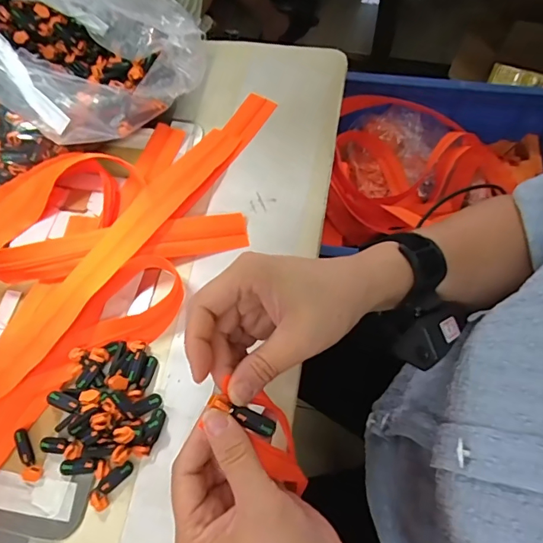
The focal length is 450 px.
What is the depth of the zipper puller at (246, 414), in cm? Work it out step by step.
Opposite edges: (209, 399), (274, 431)
Actual size ≈ 4.3 cm
Size in pixels = √((274 − 209)² + (431 − 399)²) = 72 px
Distance = focal length × actual size ÷ size in pixels = 450 × 4.3 ÷ 72 = 26.9 cm
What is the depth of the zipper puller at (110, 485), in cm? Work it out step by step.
Opposite edges: (128, 460), (94, 509)
Actual size ≈ 4.2 cm
Size in pixels = √((128 − 94)² + (509 − 460)²) = 60 px
Distance = focal length × actual size ÷ size in pixels = 450 × 4.2 ÷ 60 = 31.5 cm
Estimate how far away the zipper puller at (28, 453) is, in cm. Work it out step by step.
Opposite edges: (22, 428), (34, 482)
Actual size ≈ 4.1 cm
Size in pixels = √((34 − 22)² + (482 − 428)²) = 55 px
Distance = focal length × actual size ÷ size in pixels = 450 × 4.1 ÷ 55 = 33.5 cm
